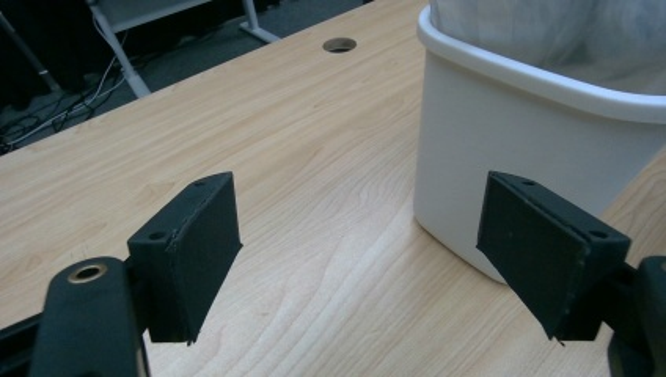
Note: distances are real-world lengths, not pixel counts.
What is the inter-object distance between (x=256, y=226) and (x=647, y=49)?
25.4cm

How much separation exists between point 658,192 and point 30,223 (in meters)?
0.539

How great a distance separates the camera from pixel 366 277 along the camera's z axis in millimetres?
245

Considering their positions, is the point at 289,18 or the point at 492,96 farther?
the point at 289,18

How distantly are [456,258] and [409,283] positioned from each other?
0.136ft

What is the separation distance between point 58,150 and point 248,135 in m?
0.212

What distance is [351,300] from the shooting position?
0.234 meters

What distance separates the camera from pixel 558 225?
63 millimetres

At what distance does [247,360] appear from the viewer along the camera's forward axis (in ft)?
0.698

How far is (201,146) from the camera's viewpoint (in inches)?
14.11

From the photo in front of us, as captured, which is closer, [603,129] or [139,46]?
[603,129]

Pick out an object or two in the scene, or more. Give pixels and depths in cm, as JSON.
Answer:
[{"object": "small white bin", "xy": [552, 118], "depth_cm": 13.4}]

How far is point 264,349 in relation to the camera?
216 mm

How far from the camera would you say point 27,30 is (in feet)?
4.935

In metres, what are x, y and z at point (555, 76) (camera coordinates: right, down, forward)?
(0.083, -0.041, 0.125)

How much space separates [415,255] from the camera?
0.254m

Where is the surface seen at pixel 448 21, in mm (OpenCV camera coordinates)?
(53, -76, 153)

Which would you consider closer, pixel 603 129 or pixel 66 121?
pixel 603 129
